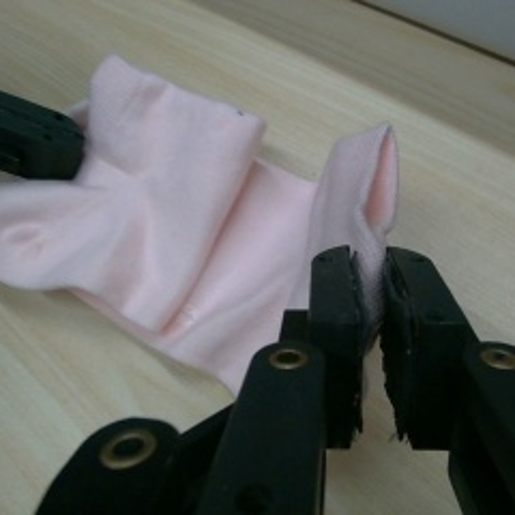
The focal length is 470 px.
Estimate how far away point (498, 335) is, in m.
0.148
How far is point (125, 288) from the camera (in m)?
0.157
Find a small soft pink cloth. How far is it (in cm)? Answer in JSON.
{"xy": [181, 234], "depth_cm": 15.9}
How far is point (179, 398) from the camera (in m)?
0.150
